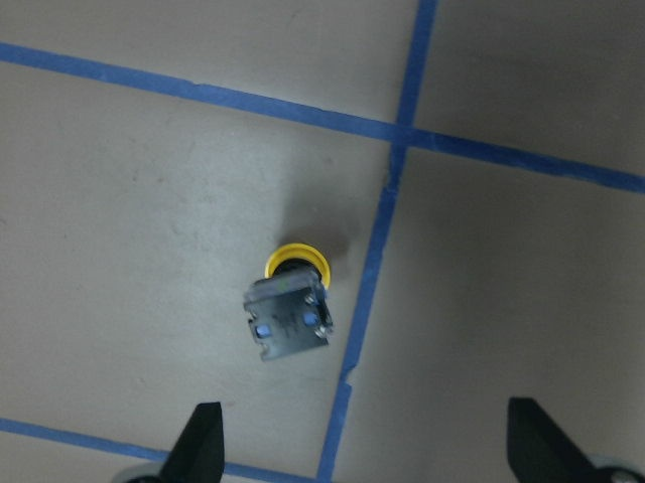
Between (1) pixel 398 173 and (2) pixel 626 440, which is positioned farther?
(2) pixel 626 440

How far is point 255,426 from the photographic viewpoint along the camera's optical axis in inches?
12.24

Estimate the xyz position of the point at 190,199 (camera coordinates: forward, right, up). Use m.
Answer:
(0.275, -0.079, 0.026)

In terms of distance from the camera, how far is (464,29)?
252mm

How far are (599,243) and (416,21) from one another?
168 millimetres

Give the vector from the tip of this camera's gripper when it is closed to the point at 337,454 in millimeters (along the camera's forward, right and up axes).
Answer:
(156, -4, -85)

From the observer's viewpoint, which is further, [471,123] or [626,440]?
[626,440]

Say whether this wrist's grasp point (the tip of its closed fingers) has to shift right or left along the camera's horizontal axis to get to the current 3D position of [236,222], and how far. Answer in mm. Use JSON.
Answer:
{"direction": "left", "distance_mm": 65}

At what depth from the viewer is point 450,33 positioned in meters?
0.252

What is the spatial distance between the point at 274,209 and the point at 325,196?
3.1 centimetres

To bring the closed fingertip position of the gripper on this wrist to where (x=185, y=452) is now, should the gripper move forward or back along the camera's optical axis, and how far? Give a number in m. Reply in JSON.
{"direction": "back", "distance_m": 0.044}

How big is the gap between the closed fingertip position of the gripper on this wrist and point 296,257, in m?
0.123

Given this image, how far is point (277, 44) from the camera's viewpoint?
0.835ft

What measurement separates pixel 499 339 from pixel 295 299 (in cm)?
15.3

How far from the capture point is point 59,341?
0.297m

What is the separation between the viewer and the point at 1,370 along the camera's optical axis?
30.3 centimetres

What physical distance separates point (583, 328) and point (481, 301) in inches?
2.67

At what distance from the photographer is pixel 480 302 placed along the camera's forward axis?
11.37 inches

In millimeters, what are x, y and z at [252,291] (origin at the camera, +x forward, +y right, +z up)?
(217, -34, -22)

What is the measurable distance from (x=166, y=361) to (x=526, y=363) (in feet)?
0.756

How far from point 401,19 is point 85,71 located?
0.578 ft

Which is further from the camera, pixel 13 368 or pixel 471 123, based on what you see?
pixel 13 368

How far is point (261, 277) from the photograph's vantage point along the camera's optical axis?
286 mm

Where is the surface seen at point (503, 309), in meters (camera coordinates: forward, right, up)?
(0.290, 0.110, -0.041)

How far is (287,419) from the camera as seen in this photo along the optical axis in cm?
30.9
